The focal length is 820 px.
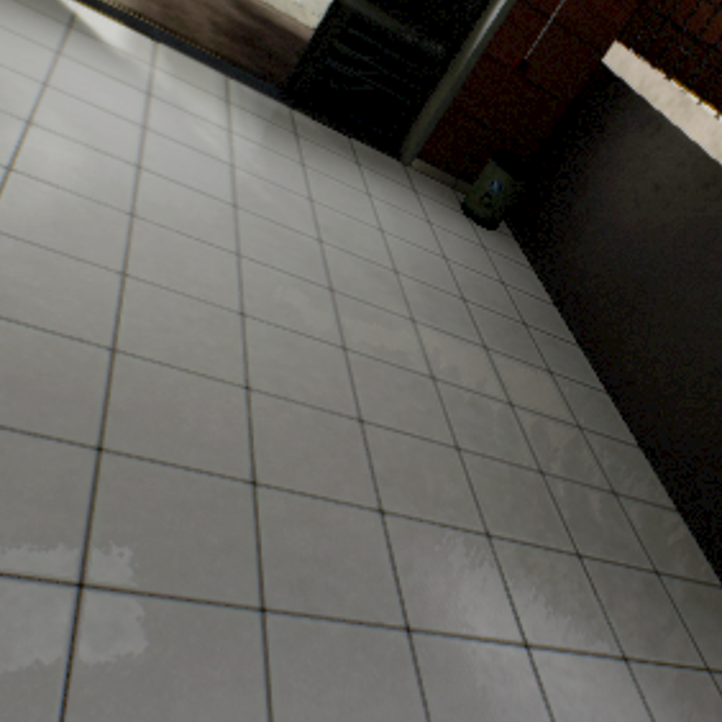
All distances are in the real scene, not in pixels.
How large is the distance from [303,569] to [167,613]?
477 millimetres

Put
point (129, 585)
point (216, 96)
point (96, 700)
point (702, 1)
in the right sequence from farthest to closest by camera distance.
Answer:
point (702, 1)
point (216, 96)
point (129, 585)
point (96, 700)

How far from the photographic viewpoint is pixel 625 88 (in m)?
6.06

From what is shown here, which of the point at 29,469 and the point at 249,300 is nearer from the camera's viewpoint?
the point at 29,469

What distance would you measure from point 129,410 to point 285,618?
0.88 metres

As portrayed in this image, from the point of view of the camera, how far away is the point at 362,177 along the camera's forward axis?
231 inches

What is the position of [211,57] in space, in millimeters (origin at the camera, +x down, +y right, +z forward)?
(-2268, -1057, 6179)

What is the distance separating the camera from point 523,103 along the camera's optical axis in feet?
21.2

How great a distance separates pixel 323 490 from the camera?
3107 millimetres

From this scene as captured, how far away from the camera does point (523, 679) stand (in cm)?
285

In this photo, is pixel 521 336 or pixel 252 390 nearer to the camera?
pixel 252 390

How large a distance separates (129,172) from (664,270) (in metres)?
3.24

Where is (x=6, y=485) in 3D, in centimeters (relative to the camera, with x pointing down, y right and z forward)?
(31, -92, 251)

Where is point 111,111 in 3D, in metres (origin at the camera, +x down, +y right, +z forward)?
(-1.37, -1.29, 4.63)

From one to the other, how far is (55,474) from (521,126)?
507cm

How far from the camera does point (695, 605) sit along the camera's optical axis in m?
3.72

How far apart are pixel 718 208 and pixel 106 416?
3.79 meters

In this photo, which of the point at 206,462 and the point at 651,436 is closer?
the point at 206,462

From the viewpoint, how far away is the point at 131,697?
2210 mm

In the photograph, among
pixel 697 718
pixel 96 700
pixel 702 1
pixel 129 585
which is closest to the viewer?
pixel 96 700

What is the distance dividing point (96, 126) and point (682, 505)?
371 centimetres

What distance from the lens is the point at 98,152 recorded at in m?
4.21

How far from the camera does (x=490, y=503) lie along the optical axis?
355 centimetres
